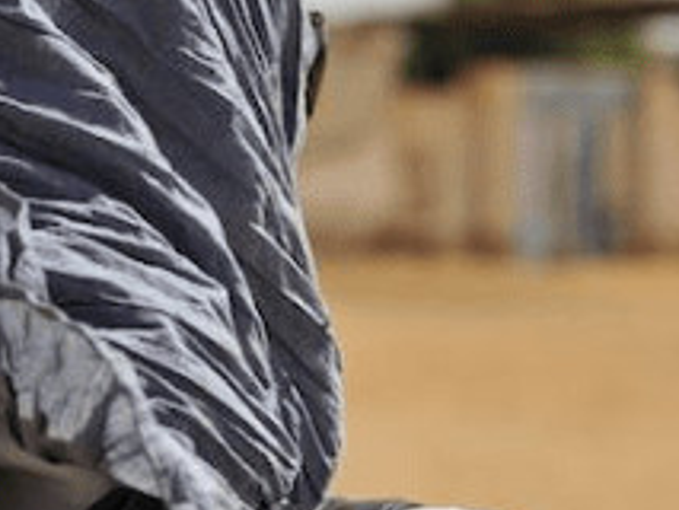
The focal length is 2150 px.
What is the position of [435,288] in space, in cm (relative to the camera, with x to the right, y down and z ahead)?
(80, 28, 1789)

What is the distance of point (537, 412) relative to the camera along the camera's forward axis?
10666mm

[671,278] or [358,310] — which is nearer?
[358,310]

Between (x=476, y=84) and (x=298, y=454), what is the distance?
1962 cm

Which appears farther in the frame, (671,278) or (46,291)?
(671,278)

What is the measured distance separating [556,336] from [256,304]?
1261 cm

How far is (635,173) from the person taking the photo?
21.7 metres

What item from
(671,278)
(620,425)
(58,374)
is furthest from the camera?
(671,278)

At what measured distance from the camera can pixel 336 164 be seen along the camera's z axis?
20088 millimetres

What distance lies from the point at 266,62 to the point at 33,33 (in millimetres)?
189

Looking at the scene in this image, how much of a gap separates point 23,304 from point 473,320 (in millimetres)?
14009

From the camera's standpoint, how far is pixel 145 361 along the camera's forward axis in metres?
1.10

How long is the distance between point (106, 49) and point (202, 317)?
17cm

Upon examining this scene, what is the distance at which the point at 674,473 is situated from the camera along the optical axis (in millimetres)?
9114

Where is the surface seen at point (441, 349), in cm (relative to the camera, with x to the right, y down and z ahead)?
(62, 57, 1297)

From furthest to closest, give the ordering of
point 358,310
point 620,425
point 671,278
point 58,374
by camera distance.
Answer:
point 671,278 > point 358,310 > point 620,425 > point 58,374

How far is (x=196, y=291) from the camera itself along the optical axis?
1146 millimetres

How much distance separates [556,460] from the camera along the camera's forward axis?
9.26 metres

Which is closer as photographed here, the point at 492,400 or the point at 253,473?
the point at 253,473

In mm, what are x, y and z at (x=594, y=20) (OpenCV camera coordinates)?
(3192, -2935, 26801)

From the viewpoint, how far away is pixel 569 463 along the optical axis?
9.20 m

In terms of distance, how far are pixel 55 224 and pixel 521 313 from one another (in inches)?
580

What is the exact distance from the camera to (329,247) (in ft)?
66.6
